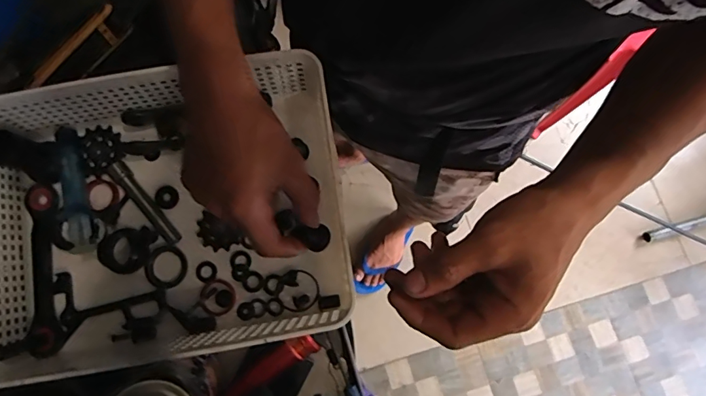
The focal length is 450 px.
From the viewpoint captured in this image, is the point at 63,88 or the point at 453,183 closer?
the point at 63,88

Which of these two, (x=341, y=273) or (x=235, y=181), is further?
(x=341, y=273)

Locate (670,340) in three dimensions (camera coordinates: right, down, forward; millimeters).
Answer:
(921, 413, 1371)

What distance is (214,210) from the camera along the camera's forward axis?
0.335m

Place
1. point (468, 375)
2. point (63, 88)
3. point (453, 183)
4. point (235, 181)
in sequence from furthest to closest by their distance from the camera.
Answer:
point (468, 375)
point (453, 183)
point (63, 88)
point (235, 181)

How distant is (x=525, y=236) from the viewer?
277 mm

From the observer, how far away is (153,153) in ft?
1.494

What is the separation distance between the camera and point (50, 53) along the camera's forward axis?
462mm

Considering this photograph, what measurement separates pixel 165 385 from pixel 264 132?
18.6cm

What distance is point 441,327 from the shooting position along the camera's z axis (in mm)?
300

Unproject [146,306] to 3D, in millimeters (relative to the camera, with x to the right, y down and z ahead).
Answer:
(-201, 106, 440)

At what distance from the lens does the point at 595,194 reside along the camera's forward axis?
0.962 feet

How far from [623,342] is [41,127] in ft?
4.911

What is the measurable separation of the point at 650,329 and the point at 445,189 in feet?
3.744

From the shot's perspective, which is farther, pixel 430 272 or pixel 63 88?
pixel 63 88

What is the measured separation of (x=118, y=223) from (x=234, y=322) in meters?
0.153

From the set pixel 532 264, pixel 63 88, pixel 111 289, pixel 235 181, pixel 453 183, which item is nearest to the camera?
pixel 532 264

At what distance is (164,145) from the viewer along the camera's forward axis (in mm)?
455

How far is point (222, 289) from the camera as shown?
445 millimetres

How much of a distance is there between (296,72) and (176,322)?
26.7 cm

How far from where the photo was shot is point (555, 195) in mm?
289

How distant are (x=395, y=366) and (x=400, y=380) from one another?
3.9 centimetres

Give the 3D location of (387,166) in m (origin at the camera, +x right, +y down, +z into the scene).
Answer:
(0.044, -0.041, 0.599)
